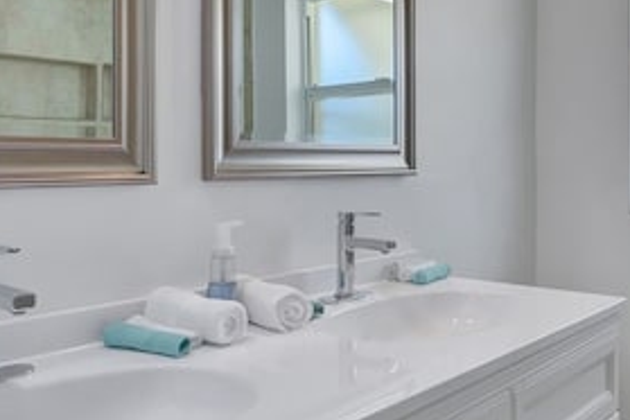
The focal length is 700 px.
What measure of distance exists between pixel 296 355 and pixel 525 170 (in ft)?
4.87

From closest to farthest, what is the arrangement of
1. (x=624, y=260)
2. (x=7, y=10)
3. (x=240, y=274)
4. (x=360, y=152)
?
(x=7, y=10) < (x=240, y=274) < (x=360, y=152) < (x=624, y=260)

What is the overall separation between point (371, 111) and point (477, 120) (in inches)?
20.9

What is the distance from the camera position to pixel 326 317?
1359 millimetres

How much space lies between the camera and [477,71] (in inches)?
80.7

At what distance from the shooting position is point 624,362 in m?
2.22

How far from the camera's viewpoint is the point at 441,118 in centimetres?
191

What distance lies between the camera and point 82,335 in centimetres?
112

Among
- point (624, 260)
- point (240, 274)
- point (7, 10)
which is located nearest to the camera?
point (7, 10)

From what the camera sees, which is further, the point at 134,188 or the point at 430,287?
the point at 430,287

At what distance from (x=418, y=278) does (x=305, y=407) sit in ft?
2.87

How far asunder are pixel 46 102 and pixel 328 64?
2.18ft

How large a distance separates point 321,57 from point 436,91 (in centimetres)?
47

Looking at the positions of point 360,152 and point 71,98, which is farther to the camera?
point 360,152

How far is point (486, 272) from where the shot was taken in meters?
2.11

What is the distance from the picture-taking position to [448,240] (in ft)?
6.39

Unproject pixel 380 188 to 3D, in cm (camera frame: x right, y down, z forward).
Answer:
(16, -6, 171)

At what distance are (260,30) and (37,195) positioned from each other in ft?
1.83

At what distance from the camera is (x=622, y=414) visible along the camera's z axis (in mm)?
2261

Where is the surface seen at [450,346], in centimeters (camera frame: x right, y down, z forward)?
(22, 22, 112)

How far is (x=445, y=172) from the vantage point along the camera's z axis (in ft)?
6.35

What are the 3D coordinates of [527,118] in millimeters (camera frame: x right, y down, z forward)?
(713, -310, 2299)
